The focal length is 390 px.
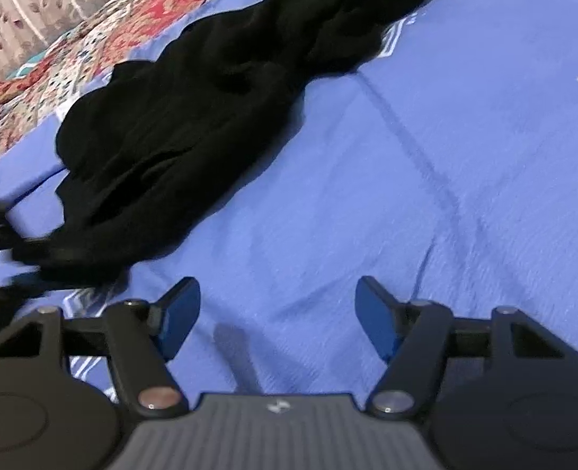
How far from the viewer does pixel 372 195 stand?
197 millimetres

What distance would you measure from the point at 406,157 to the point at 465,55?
99 mm

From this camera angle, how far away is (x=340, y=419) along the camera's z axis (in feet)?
0.182

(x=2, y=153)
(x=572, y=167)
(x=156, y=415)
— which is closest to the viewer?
(x=156, y=415)

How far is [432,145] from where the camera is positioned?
199mm

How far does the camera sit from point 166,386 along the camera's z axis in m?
0.063

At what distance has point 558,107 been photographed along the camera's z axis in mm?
166

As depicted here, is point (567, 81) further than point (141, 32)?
No

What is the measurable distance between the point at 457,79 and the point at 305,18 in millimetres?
122

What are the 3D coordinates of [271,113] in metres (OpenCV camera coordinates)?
(-0.011, -0.079, 0.250)

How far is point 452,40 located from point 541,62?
0.242 feet

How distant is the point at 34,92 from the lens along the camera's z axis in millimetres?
717

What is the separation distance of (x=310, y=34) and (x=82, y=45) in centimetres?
70.8

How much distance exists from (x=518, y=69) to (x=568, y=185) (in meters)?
0.099

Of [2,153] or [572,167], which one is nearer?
[572,167]

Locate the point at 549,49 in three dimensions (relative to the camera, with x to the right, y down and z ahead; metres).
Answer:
(0.167, -0.113, 0.192)

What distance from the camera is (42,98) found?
2.168 feet

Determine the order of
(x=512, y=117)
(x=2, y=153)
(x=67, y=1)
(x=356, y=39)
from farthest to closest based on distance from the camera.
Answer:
(x=67, y=1), (x=2, y=153), (x=356, y=39), (x=512, y=117)

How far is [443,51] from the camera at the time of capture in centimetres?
24.0

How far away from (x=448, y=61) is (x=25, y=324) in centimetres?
26.6

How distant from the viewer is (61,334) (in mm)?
77

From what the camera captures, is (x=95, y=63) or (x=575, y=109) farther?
(x=95, y=63)

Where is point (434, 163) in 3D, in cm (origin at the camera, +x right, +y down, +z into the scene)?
(7.4, -3.5, 19.0)
